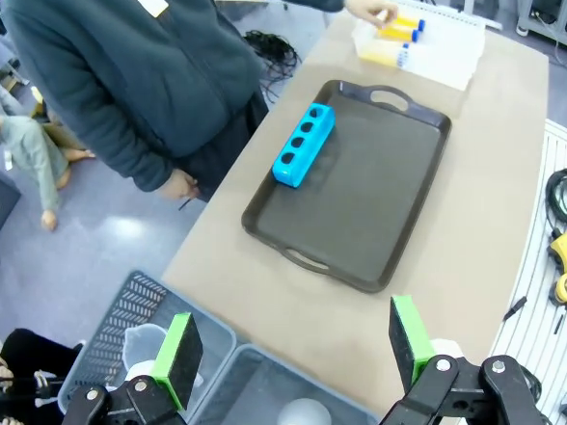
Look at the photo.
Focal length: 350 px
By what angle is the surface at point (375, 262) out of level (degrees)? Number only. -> 0
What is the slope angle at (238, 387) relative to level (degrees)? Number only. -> 86
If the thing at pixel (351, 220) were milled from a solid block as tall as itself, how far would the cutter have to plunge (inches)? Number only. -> 0.9
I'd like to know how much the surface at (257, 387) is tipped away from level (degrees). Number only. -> 2
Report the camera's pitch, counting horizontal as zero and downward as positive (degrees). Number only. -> 64
